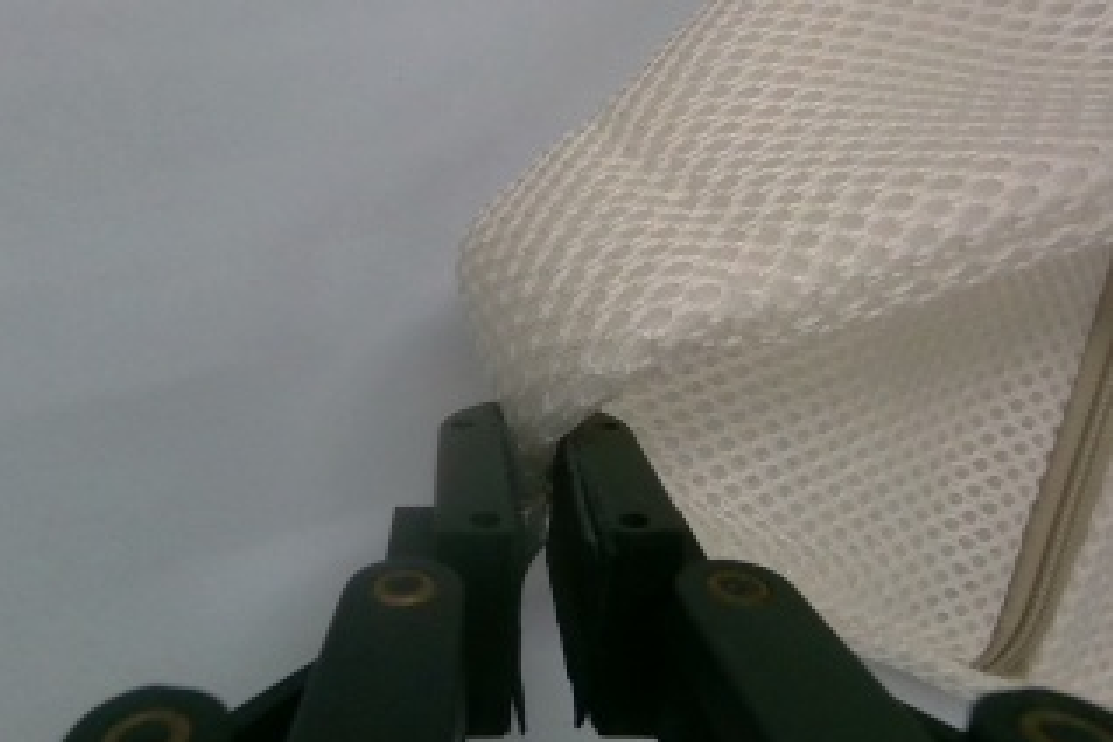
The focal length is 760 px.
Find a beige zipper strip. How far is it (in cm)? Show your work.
Location: (1086, 435)
Edges: (1057, 439), (1110, 457)
Span in pixels = sqrt((1110 - 1057)^2 + (457 - 439)^2) = 56 px
Actual span: about 1.3 cm
Depth = focal length * actual span / span in pixels = 760 * 1.3 / 56 = 17.6 cm
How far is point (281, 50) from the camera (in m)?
0.162
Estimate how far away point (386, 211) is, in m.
0.157
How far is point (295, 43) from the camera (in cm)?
16.3
